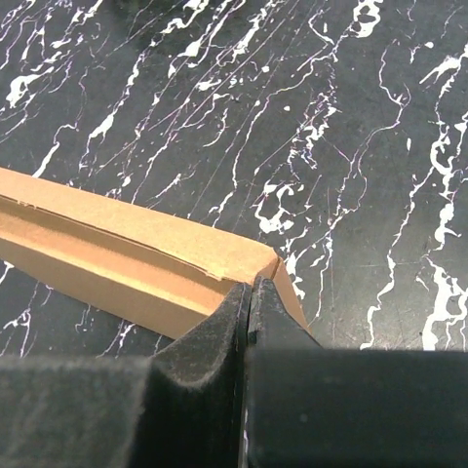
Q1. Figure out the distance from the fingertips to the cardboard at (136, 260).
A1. approx 5.2 cm

